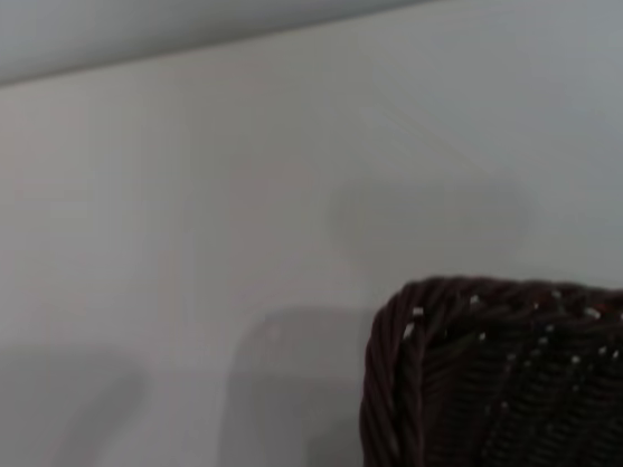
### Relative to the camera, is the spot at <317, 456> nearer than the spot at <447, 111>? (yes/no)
Yes.

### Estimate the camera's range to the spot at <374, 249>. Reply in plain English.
It's 30.9cm away.

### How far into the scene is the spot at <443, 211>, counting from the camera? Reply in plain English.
Estimated at 32.8cm.

